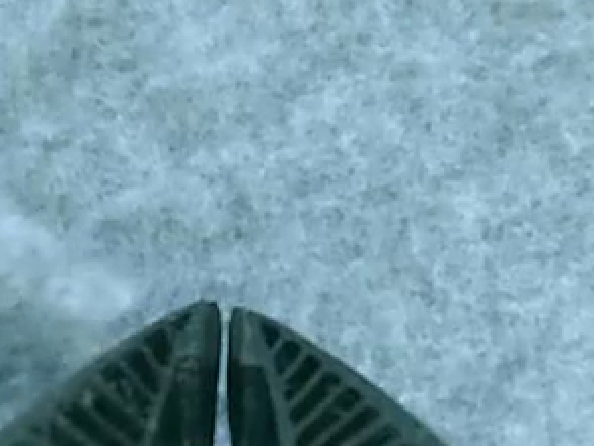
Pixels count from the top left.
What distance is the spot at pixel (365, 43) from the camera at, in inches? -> roughly 5.6 inches
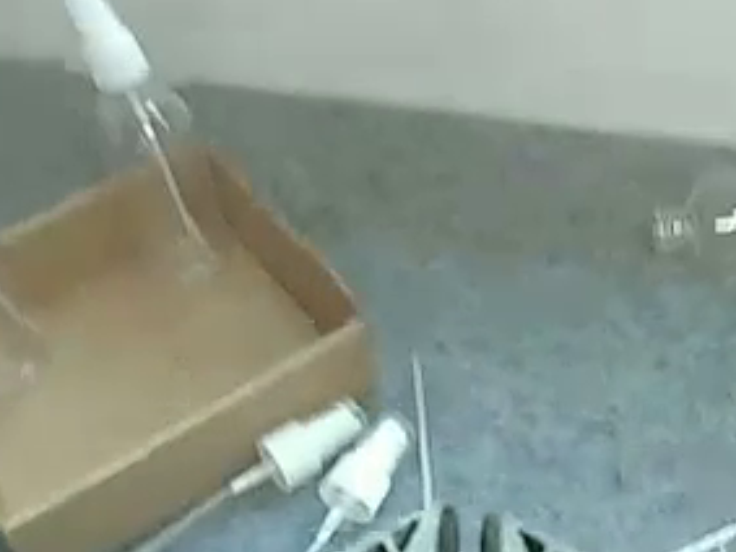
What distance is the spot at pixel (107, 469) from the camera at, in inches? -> roughly 17.3 inches
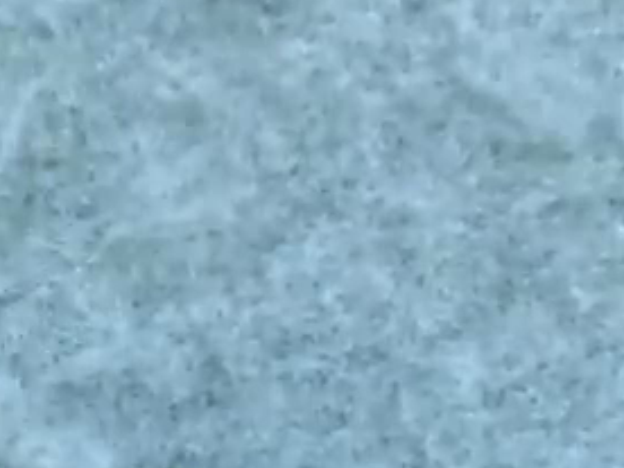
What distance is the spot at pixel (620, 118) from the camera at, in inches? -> roughly 5.8 inches
